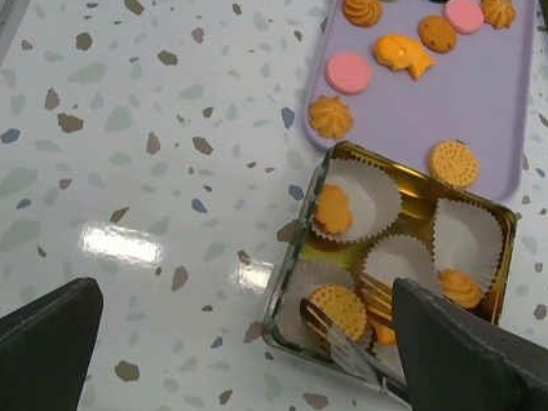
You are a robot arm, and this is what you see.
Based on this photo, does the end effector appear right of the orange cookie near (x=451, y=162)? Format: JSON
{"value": false}
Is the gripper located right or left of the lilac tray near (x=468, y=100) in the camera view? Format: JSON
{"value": "left"}
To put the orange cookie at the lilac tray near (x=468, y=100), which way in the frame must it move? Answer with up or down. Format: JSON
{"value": "up"}
